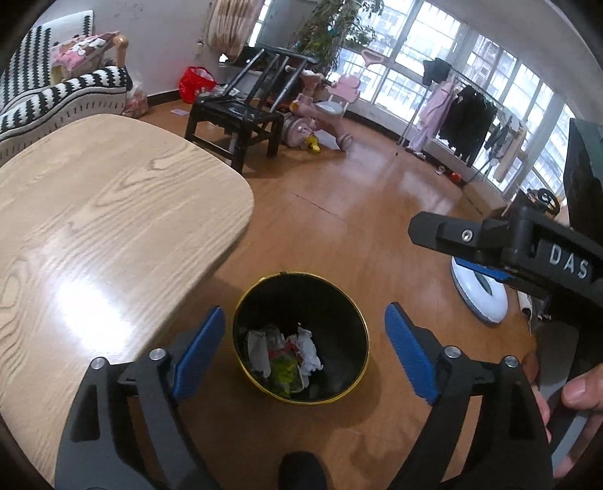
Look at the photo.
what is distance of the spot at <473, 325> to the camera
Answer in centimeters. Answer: Depth: 85.1 centimeters.
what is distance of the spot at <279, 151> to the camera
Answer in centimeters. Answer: Depth: 133.0 centimeters.
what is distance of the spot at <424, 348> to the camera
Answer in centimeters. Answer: Depth: 7.3 centimeters.
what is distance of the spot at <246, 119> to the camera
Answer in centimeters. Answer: Depth: 87.5 centimeters.
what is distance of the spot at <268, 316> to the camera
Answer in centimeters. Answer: Depth: 50.5 centimeters.
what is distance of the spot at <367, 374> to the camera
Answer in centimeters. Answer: Depth: 57.7 centimeters.
